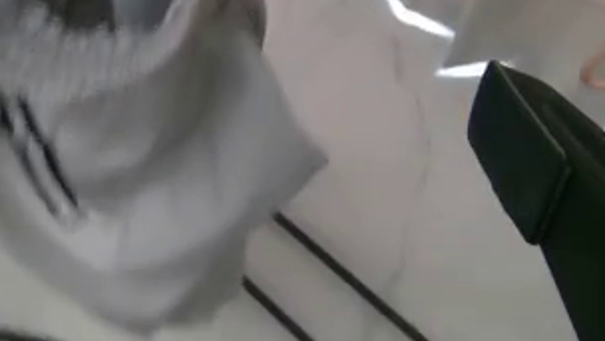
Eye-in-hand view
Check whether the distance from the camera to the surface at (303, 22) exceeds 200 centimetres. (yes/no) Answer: No.
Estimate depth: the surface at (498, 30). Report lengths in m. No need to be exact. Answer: 1.41 metres.
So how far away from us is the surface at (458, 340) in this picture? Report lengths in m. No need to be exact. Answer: 1.21 metres.
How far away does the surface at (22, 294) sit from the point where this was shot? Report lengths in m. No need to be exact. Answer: 1.11 metres.
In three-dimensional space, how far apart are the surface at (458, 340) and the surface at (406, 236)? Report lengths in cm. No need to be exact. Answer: 19 centimetres.
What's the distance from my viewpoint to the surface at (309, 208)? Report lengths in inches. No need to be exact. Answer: 50 inches.
